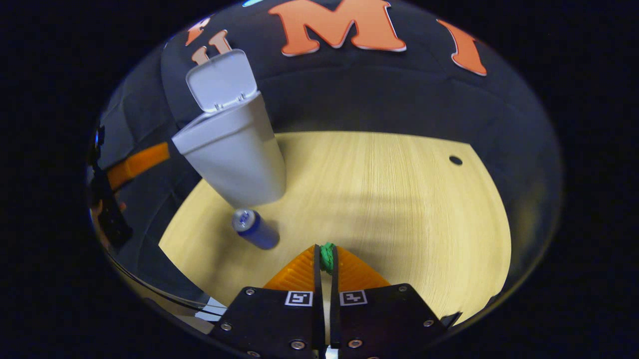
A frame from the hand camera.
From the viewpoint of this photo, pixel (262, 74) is 371 mm away.
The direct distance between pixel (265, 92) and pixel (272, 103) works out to 56 mm.
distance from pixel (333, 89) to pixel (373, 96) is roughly 130 mm
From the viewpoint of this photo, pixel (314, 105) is 491 mm away.
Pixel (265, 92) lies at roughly 431 mm from the camera.
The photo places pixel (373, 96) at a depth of 435 mm.
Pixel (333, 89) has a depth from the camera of 429 mm.
